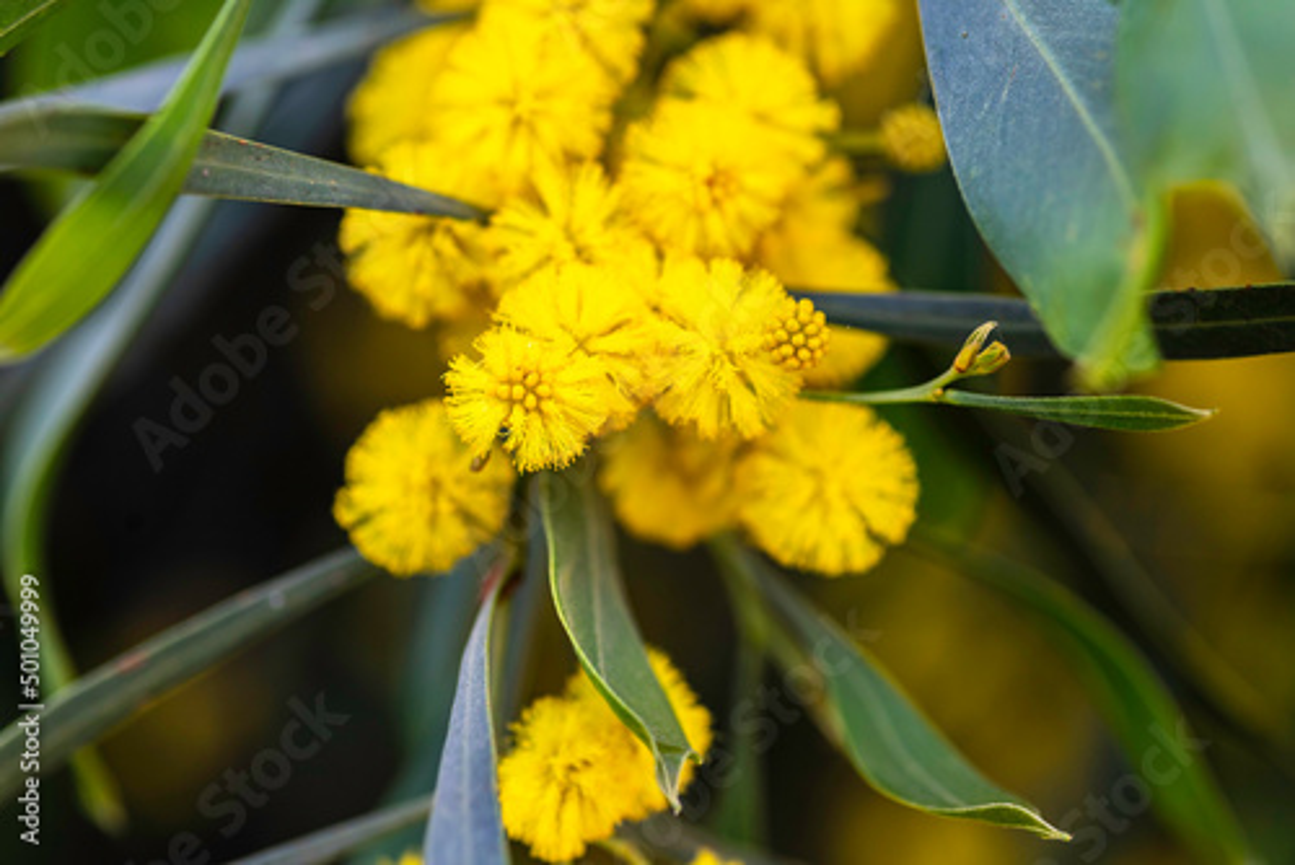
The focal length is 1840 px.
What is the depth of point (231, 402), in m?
0.189
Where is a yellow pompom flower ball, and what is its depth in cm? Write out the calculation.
Pixel: (418, 247)
Edges: (402, 143), (428, 322)
Apparent size = √((428 - 402)² + (322 - 143)²) = 181 px
Physical size ≈ 1.3 cm
Depth = focal length · physical size / apparent size = 1840 · 1.3 / 181 = 13.2 cm
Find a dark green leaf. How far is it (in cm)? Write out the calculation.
Pixel: (884, 718)
Edges: (723, 547), (1045, 837)
Apparent size = √((1045 - 723)² + (837 - 547)²) = 433 px
Physical size ≈ 3.3 cm
Depth = focal length · physical size / apparent size = 1840 · 3.3 / 433 = 14.0 cm
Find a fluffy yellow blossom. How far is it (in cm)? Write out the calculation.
Pixel: (516, 104)
Edges: (431, 102), (609, 107)
Apparent size = √((609 - 431)² + (107 - 102)²) = 178 px
Physical size ≈ 1.3 cm
Depth = focal length · physical size / apparent size = 1840 · 1.3 / 178 = 13.4 cm
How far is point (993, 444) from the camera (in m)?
0.159
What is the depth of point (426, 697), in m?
0.171
